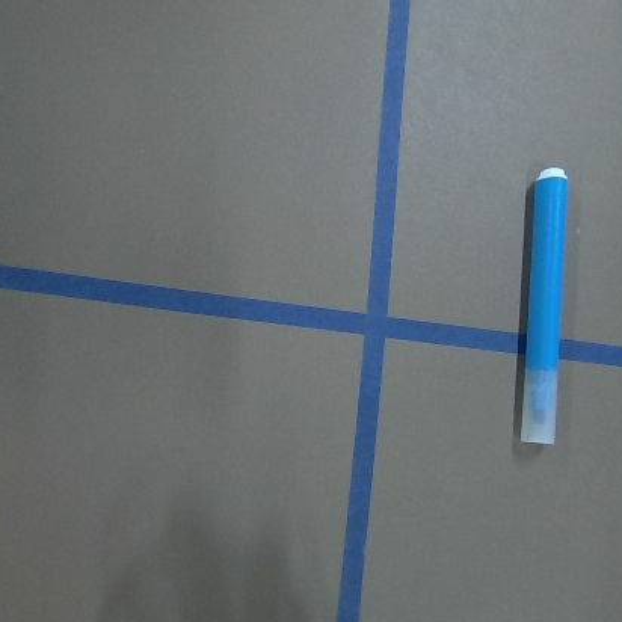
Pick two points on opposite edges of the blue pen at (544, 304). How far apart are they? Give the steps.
Physical size ≈ 13.2 cm
Endpoints: (537, 443), (552, 168)
Apparent size = √((552 − 537)² + (443 − 168)²) = 275 px
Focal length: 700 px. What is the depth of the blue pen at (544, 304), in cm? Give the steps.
Depth = focal length × physical size ÷ apparent size = 700 × 13.2 ÷ 275 = 33.6 cm
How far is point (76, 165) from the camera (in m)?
0.314
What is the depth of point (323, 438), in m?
0.320
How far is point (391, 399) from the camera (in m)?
0.327
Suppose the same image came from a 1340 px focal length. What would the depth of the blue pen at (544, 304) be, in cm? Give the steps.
Depth = focal length × physical size ÷ apparent size = 1340 × 13.2 ÷ 275 = 64.3 cm
